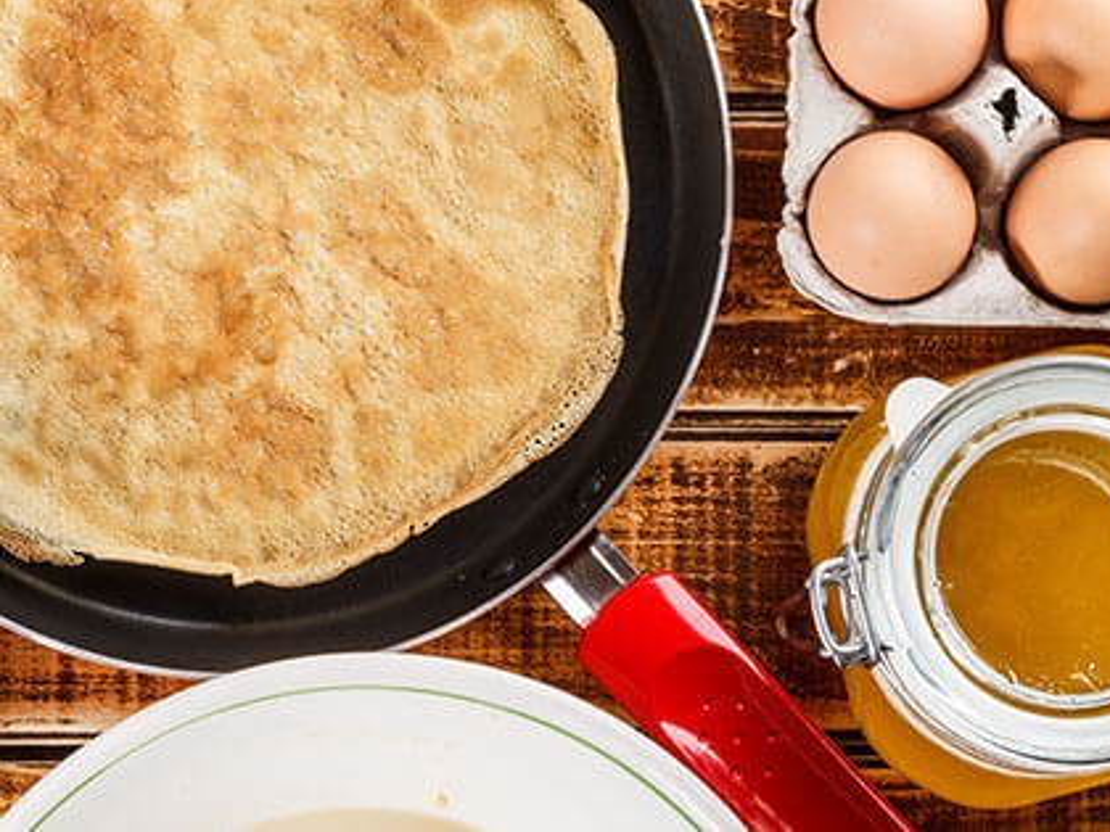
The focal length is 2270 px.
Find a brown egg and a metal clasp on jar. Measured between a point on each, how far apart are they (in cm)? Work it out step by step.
Brown egg: pixel (891, 215), depth ≈ 55.0 cm
Metal clasp on jar: pixel (849, 611), depth ≈ 53.9 cm
Difference in the image plane ≈ 9.5 cm
Depth difference = 55.0 − 53.9 = 1.1 cm
Straight-line distance = √(difference in the image plane² + depth difference²) = √(9.5² + 1.1²) = 9.6 cm
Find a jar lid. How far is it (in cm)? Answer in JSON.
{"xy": [918, 598], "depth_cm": 52.9}
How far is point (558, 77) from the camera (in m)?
0.58
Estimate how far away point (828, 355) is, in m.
0.61
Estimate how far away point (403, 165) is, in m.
0.58
